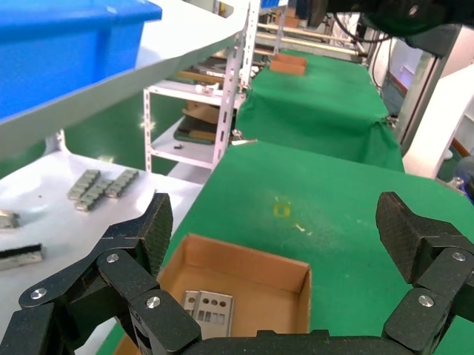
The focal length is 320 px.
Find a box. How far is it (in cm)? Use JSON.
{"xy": [290, 64], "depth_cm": 154.9}
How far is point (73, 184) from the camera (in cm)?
77.8
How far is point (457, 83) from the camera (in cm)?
157.9
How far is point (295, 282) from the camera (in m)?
0.450
